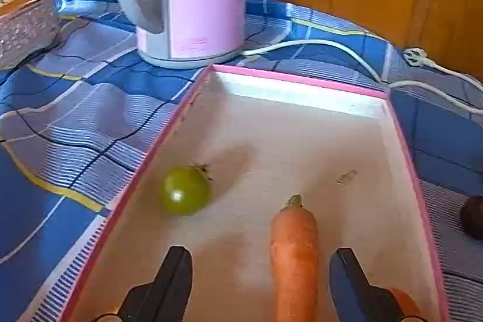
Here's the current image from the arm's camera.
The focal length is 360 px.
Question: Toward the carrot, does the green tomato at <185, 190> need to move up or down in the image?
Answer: down

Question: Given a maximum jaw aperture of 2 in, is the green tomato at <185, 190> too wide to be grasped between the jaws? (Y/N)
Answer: N

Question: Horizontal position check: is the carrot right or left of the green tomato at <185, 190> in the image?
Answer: right

